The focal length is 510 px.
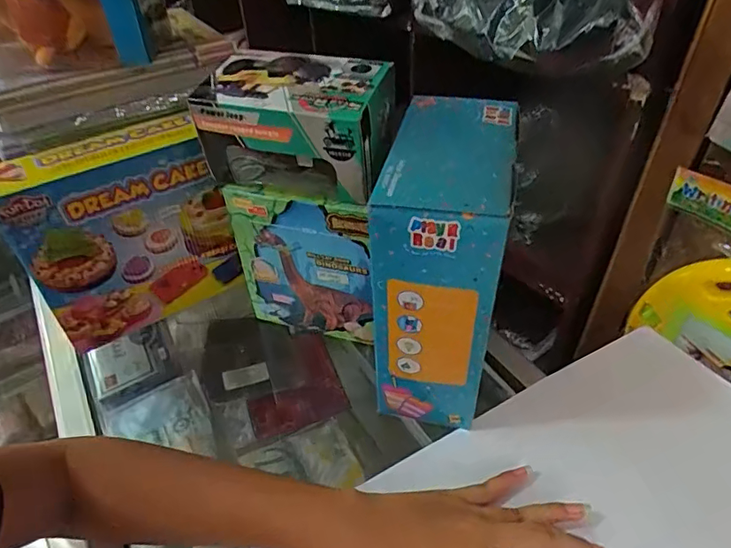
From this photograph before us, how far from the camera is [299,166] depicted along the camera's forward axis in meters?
0.383

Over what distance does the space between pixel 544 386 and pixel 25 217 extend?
0.450 meters

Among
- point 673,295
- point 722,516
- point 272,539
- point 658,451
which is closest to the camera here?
point 272,539

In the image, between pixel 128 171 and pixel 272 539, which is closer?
pixel 272 539

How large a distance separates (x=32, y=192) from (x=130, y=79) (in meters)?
0.129

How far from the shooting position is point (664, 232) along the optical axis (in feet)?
1.826

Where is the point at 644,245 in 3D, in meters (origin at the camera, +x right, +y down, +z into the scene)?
(0.318, -0.033, 0.577)

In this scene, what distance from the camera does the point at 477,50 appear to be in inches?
24.01

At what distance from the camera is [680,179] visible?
50.6 centimetres

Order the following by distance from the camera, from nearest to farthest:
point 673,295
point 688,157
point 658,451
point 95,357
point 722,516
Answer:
point 722,516
point 658,451
point 688,157
point 673,295
point 95,357

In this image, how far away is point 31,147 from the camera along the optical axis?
1.451 ft

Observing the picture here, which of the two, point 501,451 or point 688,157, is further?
point 688,157

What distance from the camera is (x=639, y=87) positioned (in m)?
0.511

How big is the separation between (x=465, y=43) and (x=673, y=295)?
377 millimetres

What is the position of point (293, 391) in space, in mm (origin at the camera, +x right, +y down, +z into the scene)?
(-102, 166, 711)

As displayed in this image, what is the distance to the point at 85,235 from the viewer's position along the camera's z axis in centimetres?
42.9

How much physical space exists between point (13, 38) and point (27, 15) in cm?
5.9

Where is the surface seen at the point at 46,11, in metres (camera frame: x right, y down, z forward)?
(-0.258, -0.212, 0.409)

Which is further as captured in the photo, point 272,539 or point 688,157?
point 688,157

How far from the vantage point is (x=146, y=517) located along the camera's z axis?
0.330 m

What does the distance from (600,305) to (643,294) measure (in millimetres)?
73

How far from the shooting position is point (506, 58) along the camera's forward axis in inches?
22.30

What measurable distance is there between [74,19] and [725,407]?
63.2 centimetres
